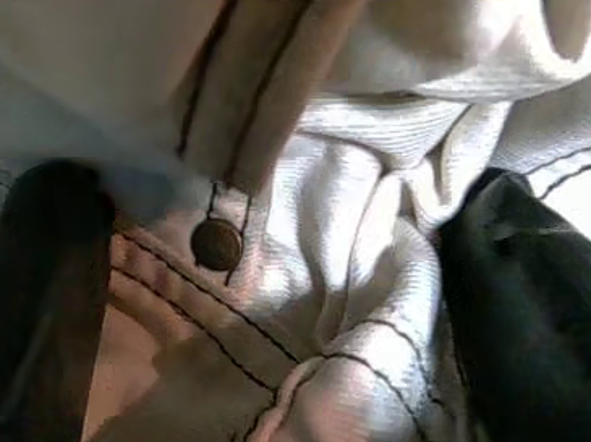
Q: If I'm looking through this camera, how far away is the point at (507, 29), in mm? Format: JSON
A: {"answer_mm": 62}
Q: What is the depth value of the point at (481, 156), in mm? Format: JSON
A: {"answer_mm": 94}
Q: Give me the range from the camera to the point at (344, 89). (in mm) Format: JSON
A: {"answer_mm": 67}
Q: Give me the direct distance from the point at (344, 89) to the snap button at pixel (219, 243). (in mm) Format: JSON
A: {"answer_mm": 37}
Q: How far is the snap button at pixel (219, 243) from me, looking through this camera, in mm? Format: JSON
A: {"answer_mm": 96}
